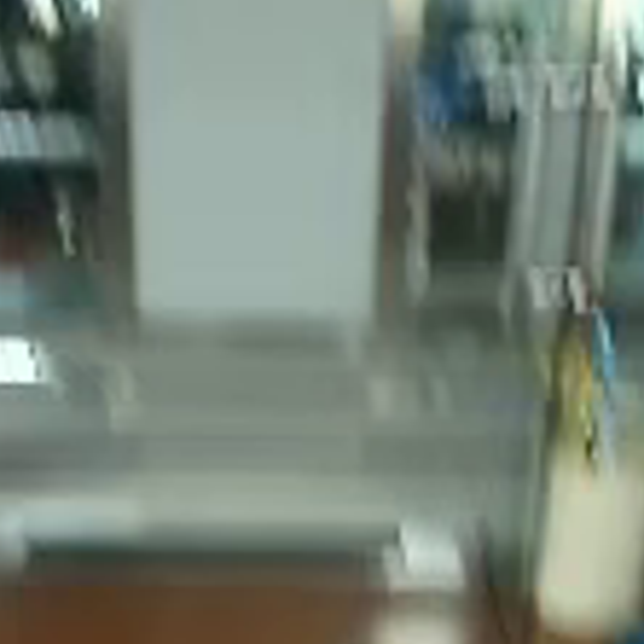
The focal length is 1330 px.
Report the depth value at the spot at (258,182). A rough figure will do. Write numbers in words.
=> one hundred nineteen centimetres
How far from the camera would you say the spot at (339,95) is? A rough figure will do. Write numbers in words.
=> one hundred seventeen centimetres
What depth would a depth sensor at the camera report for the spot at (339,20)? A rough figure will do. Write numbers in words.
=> one hundred fifteen centimetres
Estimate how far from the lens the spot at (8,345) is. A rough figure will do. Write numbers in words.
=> one hundred twenty-three centimetres
